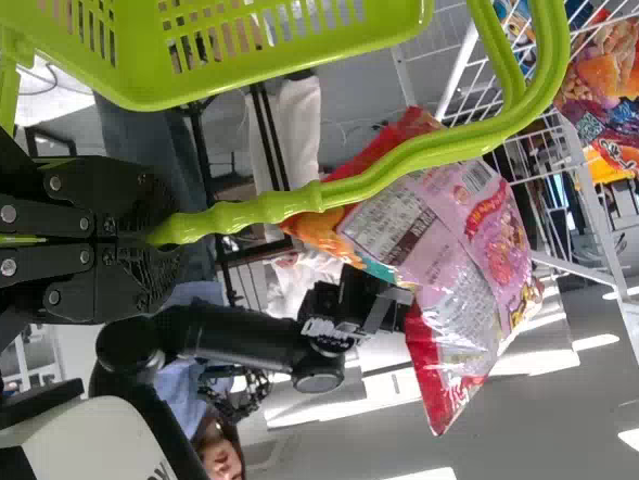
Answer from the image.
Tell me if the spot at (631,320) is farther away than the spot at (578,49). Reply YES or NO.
YES.
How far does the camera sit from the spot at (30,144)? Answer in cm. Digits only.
205.0
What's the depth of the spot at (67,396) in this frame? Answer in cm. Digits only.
32.6
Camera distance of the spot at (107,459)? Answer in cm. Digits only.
31.2
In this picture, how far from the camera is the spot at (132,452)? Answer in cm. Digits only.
34.2
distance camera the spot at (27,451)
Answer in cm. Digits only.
25.8
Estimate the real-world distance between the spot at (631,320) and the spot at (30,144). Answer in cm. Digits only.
241.4
